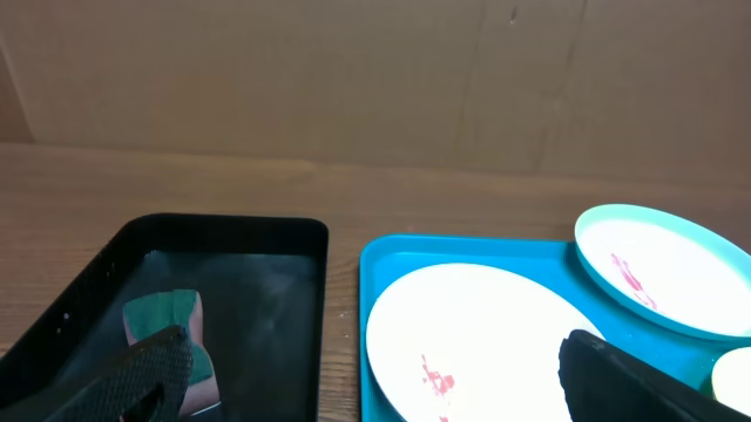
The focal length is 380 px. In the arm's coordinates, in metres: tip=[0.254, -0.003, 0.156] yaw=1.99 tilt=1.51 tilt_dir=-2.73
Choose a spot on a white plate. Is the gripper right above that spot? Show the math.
White plate: pixel (471, 326)
Spot straight below the gripper: below the image
Error right in the image ≈ 0.095 m
Error up in the image ≈ 0.164 m
Image right, in the arm's axes = (cos(yaw), sin(yaw)) = (cos(1.99), sin(1.99)) = (-0.407, 0.913)
Image up, in the arm's axes = (-sin(yaw), cos(yaw)) = (-0.913, -0.407)
Move = error right × image right + error up × image up = 0.095 × (-0.407, 0.913) + 0.164 × (-0.913, -0.407) = (-0.188, 0.020) m
Goal = tip + move = (0.254, -0.003) + (-0.188, 0.020) = (0.066, 0.017) m
Length of the move = √((-0.188)² + 0.020²) = 0.189 m
Lined up (within 0.02 m)? 0.189 ≥ 0.02, so no
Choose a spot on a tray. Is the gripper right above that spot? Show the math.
Tray: pixel (682, 355)
Spot straight below the gripper: below the image
Error right in the image ≈ 0.271 m
Error up in the image ≈ 0.147 m
Image right, in the arm's axes = (cos(yaw), sin(yaw)) = (cos(1.99), sin(1.99)) = (-0.407, 0.913)
Image up, in the arm's axes = (-sin(yaw), cos(yaw)) = (-0.913, -0.407)
Move = error right × image right + error up × image up = 0.271 × (-0.407, 0.913) + 0.147 × (-0.913, -0.407) = (-0.245, 0.188) m
Goal = tip + move = (0.254, -0.003) + (-0.245, 0.188) = (0.009, 0.185) m
Length of the move = √((-0.245)² + 0.188²) = 0.309 m
Lined up (within 0.02 m)? 0.309 ≥ 0.02, so no
